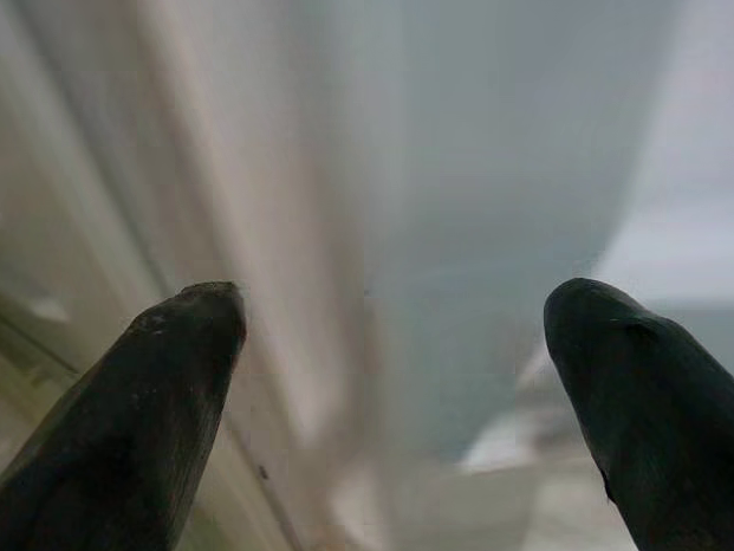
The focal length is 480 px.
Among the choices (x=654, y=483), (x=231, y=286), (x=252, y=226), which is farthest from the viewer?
(x=252, y=226)

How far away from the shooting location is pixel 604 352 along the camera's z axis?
76 mm

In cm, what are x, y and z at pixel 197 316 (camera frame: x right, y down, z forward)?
(-2.9, 0.7, 8.1)

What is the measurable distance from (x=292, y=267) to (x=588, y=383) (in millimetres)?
93

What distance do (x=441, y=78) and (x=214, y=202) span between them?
69 millimetres

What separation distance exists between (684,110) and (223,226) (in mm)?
126

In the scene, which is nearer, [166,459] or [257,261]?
[166,459]

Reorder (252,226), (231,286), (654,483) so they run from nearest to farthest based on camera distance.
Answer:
(654,483), (231,286), (252,226)

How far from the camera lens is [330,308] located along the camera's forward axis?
0.159m

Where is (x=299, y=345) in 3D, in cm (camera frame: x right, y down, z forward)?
(-2.5, 2.6, 17.4)

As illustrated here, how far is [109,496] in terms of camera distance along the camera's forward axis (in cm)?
5.7

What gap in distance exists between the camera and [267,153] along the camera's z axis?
0.409 ft

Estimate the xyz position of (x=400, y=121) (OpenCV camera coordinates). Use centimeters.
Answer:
(0.8, -3.9, 11.9)

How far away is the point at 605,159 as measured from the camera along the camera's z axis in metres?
0.124

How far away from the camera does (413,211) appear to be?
0.134 m

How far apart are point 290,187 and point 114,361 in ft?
0.246

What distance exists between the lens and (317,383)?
0.189 m

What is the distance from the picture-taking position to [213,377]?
0.261ft

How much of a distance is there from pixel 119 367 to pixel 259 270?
0.084 meters

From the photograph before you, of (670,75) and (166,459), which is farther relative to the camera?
(670,75)

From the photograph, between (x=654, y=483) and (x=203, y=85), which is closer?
(x=654, y=483)

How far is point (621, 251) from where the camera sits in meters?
0.137

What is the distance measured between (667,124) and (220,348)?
0.120 meters
